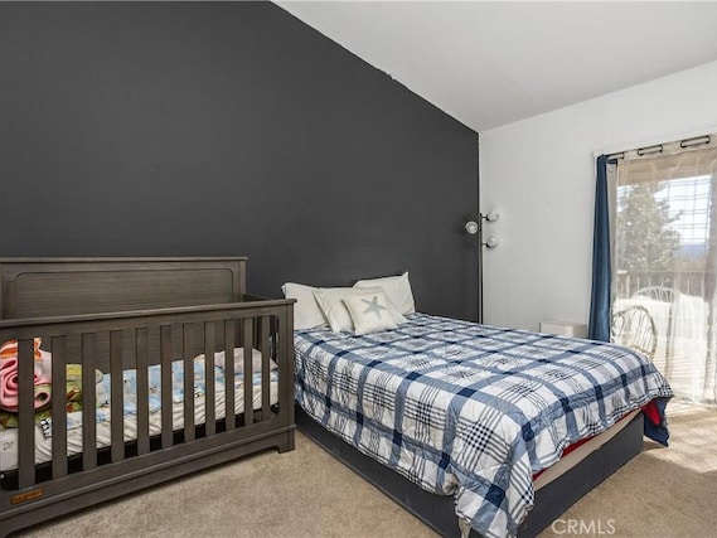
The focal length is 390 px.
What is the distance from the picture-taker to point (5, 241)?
2.11 metres

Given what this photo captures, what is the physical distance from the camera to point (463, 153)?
14.3 ft

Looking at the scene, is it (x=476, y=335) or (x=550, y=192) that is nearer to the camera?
(x=476, y=335)

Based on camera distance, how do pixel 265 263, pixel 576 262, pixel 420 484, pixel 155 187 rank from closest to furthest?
pixel 420 484 → pixel 155 187 → pixel 265 263 → pixel 576 262

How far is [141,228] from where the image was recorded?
2.48m

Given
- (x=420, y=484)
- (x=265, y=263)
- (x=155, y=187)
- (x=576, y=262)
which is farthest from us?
(x=576, y=262)

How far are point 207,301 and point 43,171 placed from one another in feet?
3.77

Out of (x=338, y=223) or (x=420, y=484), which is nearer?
(x=420, y=484)

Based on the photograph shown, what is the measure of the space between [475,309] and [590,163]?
6.20ft

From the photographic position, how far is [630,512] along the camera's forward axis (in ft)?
5.38

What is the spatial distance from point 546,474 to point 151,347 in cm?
220

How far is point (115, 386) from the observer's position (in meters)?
1.69

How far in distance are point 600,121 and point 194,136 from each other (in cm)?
337

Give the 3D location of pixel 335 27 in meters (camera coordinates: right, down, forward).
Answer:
(-0.18, -1.98, 3.18)

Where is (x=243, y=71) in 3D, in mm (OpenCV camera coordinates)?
(-852, -1470, 2896)

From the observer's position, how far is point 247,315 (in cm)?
207

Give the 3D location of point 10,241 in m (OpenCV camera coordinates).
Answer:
(-1.88, -0.15, 2.12)

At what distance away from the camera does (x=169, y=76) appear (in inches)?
102

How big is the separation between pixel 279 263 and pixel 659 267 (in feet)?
9.94

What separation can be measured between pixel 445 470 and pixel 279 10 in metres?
3.34

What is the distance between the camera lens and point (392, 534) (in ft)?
5.01

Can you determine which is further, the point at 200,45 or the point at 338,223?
the point at 338,223

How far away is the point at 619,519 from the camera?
159 centimetres
